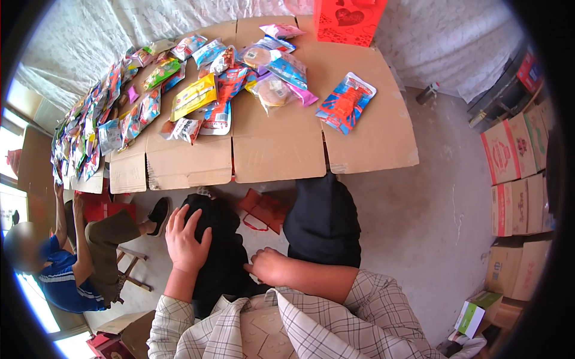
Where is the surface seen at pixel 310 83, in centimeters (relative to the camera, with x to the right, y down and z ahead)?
(8.5, -24.9, 46.7)

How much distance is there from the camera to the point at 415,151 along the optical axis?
41.4 cm

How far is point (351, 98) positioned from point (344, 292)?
0.468m

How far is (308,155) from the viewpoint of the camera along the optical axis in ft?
1.456

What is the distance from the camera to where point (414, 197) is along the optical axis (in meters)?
0.814

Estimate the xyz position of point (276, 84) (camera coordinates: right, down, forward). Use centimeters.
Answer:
(-0.8, -23.0, 44.3)

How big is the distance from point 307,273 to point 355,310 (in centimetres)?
14.7

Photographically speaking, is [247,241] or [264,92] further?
[247,241]

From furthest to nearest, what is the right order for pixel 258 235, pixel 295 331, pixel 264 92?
1. pixel 258 235
2. pixel 264 92
3. pixel 295 331

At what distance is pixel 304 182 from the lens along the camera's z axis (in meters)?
0.448

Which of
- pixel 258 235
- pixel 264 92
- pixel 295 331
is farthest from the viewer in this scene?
pixel 258 235

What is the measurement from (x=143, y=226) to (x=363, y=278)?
984mm

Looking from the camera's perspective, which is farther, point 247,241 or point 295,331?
point 247,241

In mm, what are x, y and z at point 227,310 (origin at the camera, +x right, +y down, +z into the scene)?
(-86, 228, 231)

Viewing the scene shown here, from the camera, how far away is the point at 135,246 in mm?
864

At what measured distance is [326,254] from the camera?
0.343m

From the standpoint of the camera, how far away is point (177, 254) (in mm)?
334

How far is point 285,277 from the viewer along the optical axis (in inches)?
13.08

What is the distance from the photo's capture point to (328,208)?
366mm

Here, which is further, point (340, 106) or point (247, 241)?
point (247, 241)

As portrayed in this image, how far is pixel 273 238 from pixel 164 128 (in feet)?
2.190

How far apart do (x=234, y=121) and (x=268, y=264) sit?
1.146 ft

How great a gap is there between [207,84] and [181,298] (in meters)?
0.529
